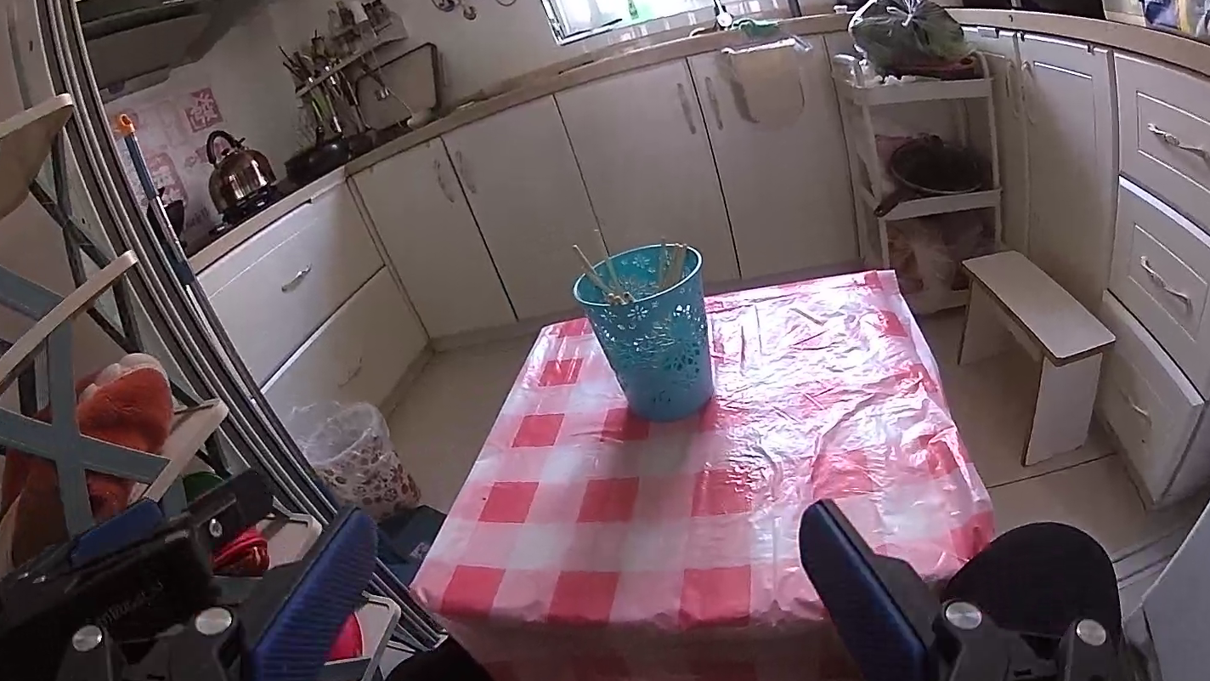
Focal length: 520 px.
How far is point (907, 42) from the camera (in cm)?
79.3
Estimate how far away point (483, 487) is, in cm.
56.2
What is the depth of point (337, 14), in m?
1.59
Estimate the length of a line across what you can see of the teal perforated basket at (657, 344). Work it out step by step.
Actual size ≈ 19.2 cm
Edge pixels: (635, 249), (651, 419)
Apparent size = √((651 − 635)² + (419 − 249)²) = 171 px
